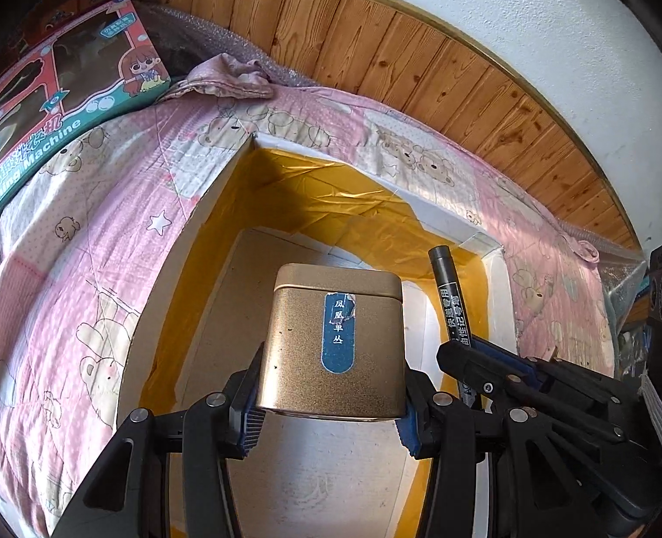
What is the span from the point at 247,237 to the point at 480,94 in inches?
18.84

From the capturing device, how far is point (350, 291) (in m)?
0.088

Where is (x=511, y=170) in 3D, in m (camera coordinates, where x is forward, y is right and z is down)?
(0.484, 0.413, -0.231)

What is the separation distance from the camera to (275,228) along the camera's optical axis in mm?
254

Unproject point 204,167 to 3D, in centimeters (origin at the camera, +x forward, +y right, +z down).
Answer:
(28.3, -15.3, -12.4)

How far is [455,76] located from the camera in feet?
1.144

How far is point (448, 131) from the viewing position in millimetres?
456

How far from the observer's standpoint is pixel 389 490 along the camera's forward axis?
0.191 metres

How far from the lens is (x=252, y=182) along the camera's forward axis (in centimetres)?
19.9

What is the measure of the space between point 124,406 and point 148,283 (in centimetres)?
15.5

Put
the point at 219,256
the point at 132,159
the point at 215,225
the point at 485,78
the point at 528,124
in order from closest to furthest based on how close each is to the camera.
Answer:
the point at 215,225, the point at 219,256, the point at 132,159, the point at 485,78, the point at 528,124

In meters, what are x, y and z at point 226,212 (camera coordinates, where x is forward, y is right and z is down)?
(0.181, -0.075, -0.041)

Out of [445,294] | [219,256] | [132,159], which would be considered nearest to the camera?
[445,294]

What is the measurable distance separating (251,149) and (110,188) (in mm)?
216

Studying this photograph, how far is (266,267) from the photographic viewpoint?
0.825 ft

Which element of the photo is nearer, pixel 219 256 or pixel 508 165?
pixel 219 256

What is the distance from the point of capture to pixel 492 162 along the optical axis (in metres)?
0.487

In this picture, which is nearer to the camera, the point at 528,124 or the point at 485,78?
the point at 485,78

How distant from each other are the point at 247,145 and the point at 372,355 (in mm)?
153

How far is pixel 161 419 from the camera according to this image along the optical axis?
63mm

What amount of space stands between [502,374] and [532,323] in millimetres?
362

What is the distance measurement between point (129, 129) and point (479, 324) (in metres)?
0.450

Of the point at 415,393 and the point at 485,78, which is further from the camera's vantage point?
the point at 485,78
